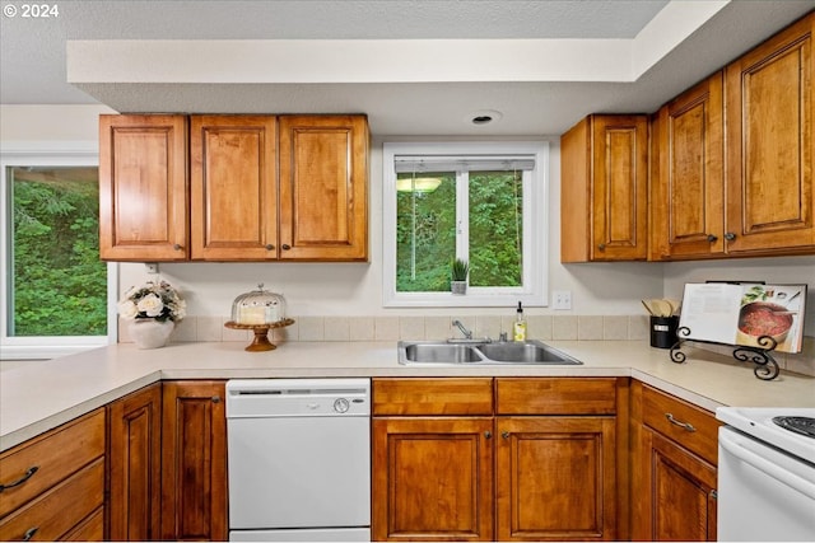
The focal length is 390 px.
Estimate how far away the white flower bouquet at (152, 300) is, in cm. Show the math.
Edge pixels: (119, 303), (186, 305)
Physical span ≈ 36.0 cm
Span in the image = √((186 − 119)² + (305 − 303)²) = 67 px
Distance from the camera = focal length × physical span ÷ span in the image = 390 × 36.0 ÷ 67 = 209.6 cm
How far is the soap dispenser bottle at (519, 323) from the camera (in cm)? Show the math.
Edge pixels: (519, 300), (519, 341)
Physical span ≈ 23.4 cm
Span in the image = 341 − 300 = 41 px
Distance from the camera = focal length × physical span ÷ span in the image = 390 × 23.4 ÷ 41 = 222.6 cm
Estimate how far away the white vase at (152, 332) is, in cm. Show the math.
Edge pixels: (128, 327), (175, 327)
Physical span ≈ 24.6 cm
Span in the image = 175 − 128 = 47 px
Distance from the camera = focal length × physical span ÷ span in the image = 390 × 24.6 ÷ 47 = 204.1 cm
